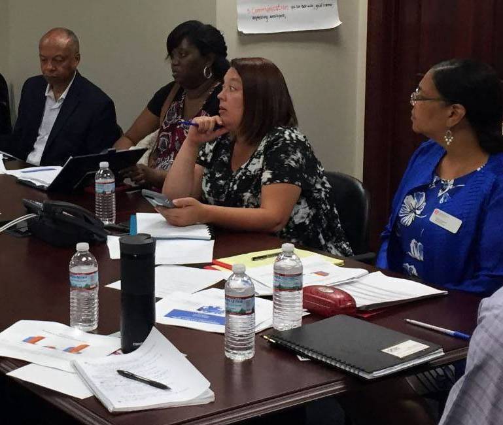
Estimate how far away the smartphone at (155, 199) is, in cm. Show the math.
Edges: (141, 194), (174, 205)
True size across the line of sight ≈ 11.0 cm
Size in pixels = sqrt((174 - 141)^2 + (205 - 194)^2) = 35 px
Focal length ≈ 780 px
Distance = focal length * true size / size in pixels = 780 * 11.0 / 35 = 245.1 cm
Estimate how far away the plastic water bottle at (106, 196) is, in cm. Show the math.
Edges: (104, 161), (105, 224)
True size across the line of sight ≈ 22.4 cm
Size in pixels = sqrt((105 - 104)^2 + (224 - 161)^2) = 63 px
Distance = focal length * true size / size in pixels = 780 * 22.4 / 63 = 277.3 cm
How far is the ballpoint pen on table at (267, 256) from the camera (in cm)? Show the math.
Edges: (251, 259), (279, 253)
True size across the line of sight ≈ 8.0 cm
Size in pixels = sqrt((279 - 251)^2 + (259 - 253)^2) = 29 px
Distance = focal length * true size / size in pixels = 780 * 8.0 / 29 = 215.2 cm
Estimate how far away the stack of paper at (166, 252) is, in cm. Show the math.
Edges: (107, 248), (213, 253)
True size across the line of sight ≈ 30.5 cm
Size in pixels = sqrt((213 - 107)^2 + (253 - 248)^2) = 106 px
Distance = focal length * true size / size in pixels = 780 * 30.5 / 106 = 224.4 cm
